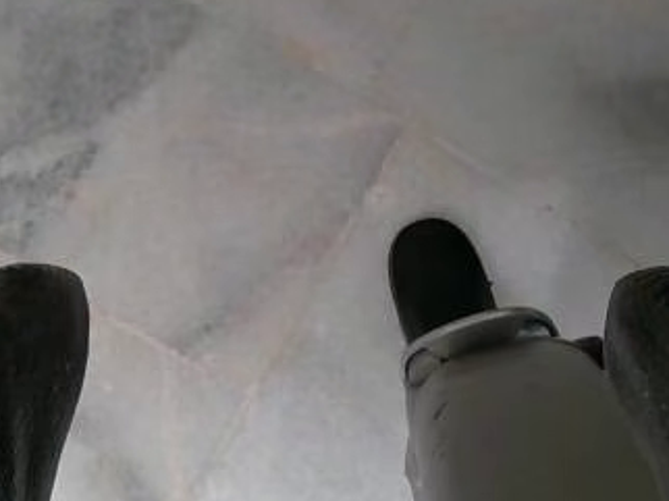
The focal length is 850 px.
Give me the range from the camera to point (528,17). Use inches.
~25.4 inches
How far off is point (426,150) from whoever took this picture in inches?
~25.8 inches
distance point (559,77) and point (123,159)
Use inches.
~13.5 inches
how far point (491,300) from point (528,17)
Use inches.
~8.5 inches
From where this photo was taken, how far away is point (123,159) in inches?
~26.3 inches
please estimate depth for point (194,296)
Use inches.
~26.3 inches
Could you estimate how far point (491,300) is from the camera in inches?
~24.9 inches
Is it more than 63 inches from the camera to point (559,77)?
No
